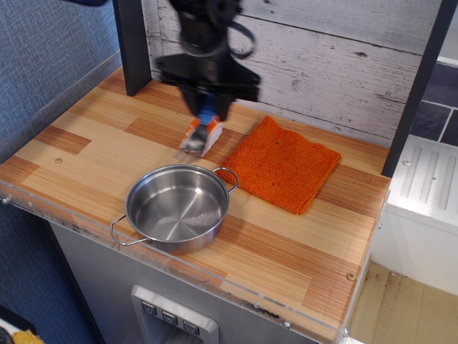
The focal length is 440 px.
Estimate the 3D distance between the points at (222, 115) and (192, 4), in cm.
13.3
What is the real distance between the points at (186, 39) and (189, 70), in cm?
3.8
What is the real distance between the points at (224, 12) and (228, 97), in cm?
9.4
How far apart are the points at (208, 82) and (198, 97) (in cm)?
5.2
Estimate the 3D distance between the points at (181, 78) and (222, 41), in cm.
7.3
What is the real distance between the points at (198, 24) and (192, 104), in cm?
11.5
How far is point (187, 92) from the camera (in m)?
0.425
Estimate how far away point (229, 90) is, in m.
0.415
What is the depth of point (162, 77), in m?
0.430
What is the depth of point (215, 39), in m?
0.360
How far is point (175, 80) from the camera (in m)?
0.429
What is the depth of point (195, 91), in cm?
42.8
